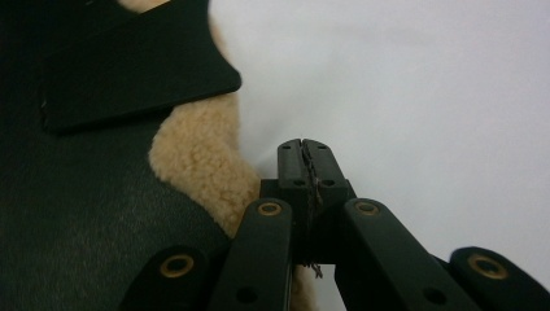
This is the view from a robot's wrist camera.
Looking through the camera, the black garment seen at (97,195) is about 0.116 m away.
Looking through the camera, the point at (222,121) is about 0.118 m away.
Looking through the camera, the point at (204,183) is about 0.102 m away.
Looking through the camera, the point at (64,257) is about 0.111 m away.
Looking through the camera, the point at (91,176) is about 0.120 m away.
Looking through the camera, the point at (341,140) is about 0.130 m away.
